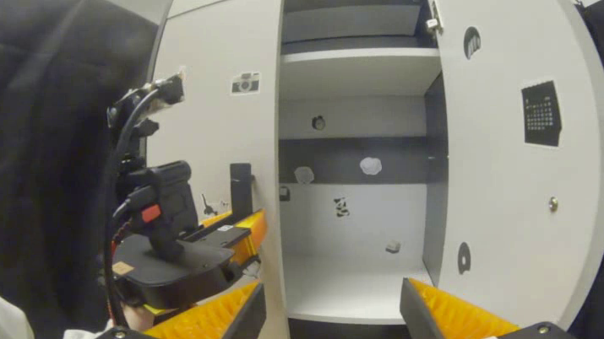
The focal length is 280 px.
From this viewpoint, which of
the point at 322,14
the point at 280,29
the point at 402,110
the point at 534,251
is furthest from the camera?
the point at 402,110

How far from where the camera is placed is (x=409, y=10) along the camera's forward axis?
0.399 meters

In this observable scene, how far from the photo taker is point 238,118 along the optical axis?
1.092 feet

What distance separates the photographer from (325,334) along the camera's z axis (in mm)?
511

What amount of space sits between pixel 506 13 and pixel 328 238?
2.075 ft

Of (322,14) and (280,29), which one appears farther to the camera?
(322,14)

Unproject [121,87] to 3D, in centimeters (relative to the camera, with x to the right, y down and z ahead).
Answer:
(-67.5, -34.1, 79.0)

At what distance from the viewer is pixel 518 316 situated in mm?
100

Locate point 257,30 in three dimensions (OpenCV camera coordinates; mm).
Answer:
(-68, -221, 332)

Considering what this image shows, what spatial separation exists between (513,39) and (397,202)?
517mm

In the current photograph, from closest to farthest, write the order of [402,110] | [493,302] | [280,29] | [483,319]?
1. [483,319]
2. [493,302]
3. [280,29]
4. [402,110]

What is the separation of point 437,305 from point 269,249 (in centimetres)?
25.5

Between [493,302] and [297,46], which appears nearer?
[493,302]

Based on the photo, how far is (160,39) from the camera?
1.307 feet

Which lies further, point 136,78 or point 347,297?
point 136,78

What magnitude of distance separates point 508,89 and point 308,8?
1.359ft

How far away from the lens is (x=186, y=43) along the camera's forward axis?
1.222ft

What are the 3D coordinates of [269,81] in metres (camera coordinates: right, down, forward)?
(-0.043, -0.125, 0.321)

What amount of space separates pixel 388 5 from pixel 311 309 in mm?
636

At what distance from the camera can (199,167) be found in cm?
35.0

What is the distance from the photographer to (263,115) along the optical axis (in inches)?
12.68

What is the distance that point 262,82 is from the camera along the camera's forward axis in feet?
1.064

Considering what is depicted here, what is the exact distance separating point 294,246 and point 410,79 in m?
0.534
